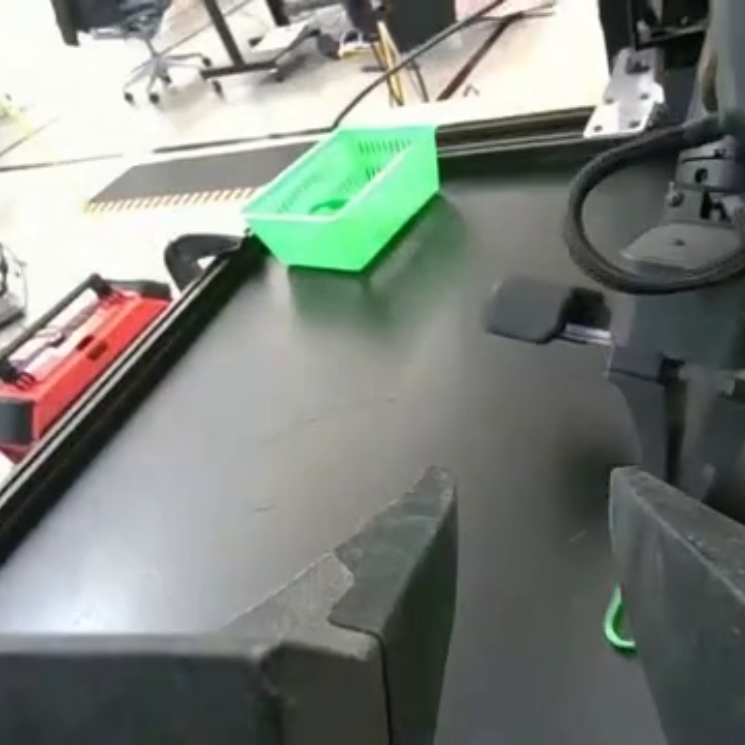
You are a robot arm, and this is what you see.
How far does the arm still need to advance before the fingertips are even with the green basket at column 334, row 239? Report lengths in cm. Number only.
41.0
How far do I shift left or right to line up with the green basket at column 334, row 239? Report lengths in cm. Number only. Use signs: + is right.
-11.7
